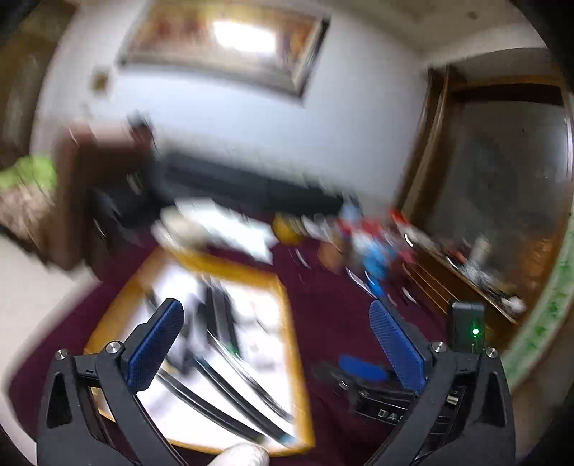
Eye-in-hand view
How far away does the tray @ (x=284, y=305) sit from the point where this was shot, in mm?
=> approx. 365 millimetres
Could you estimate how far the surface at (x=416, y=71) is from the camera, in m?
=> approx. 1.506 metres
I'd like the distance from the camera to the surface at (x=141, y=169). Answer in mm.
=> approx. 1474 millimetres
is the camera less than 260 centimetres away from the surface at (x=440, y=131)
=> yes
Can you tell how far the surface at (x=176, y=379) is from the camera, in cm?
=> approx. 19.6 centimetres
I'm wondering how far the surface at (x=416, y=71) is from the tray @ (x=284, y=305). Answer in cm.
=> approx. 266.4 centimetres
